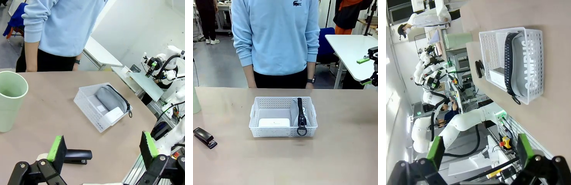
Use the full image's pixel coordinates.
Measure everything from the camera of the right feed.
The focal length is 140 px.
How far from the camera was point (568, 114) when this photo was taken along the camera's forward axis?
1.067ft

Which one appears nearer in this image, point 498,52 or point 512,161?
point 498,52

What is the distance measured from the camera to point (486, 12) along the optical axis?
571 mm

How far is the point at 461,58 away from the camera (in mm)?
2781

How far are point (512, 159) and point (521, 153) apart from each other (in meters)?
0.71

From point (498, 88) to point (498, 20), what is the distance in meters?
0.34

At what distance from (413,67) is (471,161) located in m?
5.13

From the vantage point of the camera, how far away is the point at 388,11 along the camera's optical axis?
405.2 cm

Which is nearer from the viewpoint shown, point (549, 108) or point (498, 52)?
point (549, 108)

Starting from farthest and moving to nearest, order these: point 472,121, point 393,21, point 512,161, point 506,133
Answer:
point 393,21, point 506,133, point 472,121, point 512,161

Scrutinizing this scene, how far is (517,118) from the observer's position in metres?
0.61

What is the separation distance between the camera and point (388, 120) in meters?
2.94

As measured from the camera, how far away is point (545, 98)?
406mm

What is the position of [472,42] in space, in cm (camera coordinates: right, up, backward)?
(-4.0, 32.5, -86.7)

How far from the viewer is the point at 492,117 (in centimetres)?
100.1

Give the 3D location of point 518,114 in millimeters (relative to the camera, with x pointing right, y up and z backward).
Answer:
(178, -95, -590)

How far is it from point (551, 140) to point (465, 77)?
2217 mm
